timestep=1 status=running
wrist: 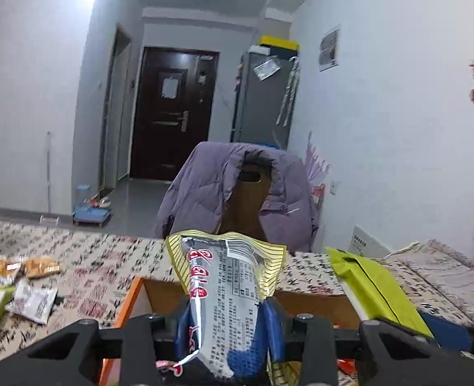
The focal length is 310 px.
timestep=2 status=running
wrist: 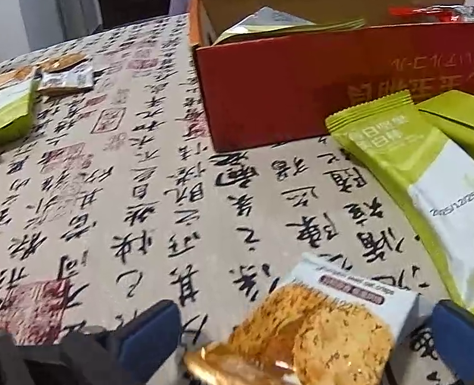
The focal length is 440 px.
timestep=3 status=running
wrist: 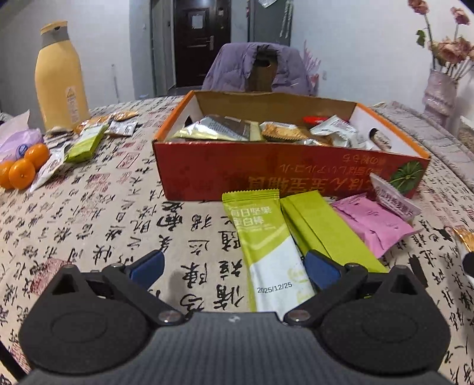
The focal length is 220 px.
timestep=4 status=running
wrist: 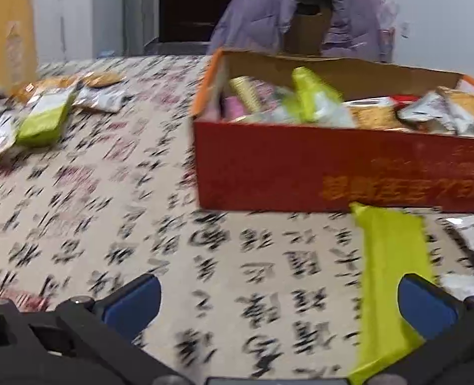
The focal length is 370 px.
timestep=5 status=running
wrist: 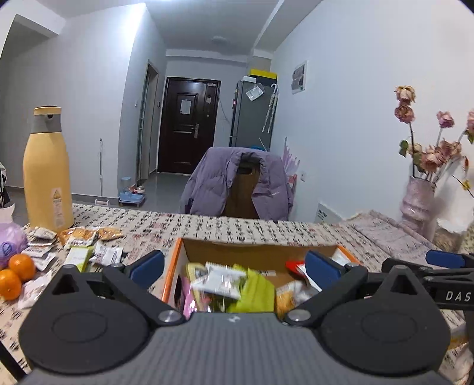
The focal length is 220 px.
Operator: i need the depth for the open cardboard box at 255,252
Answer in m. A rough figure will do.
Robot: 0.4 m.
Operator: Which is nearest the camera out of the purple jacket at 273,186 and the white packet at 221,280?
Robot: The white packet.
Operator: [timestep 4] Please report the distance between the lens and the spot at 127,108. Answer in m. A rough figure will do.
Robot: 0.4 m.
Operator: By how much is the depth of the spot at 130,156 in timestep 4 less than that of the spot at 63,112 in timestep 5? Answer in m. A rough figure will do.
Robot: 1.7 m.
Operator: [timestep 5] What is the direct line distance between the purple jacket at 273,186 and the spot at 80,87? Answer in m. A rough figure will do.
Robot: 2.7 m.
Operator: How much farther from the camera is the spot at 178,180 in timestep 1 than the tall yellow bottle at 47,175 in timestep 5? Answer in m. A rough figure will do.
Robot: 0.8 m.
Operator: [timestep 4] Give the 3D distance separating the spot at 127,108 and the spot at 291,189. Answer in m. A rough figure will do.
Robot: 0.3 m.
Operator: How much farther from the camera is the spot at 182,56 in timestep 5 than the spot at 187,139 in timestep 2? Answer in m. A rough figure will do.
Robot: 3.5 m.
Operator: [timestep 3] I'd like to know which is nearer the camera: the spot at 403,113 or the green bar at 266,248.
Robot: The green bar at 266,248.
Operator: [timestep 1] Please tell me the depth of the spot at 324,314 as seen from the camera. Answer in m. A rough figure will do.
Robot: 0.4 m.
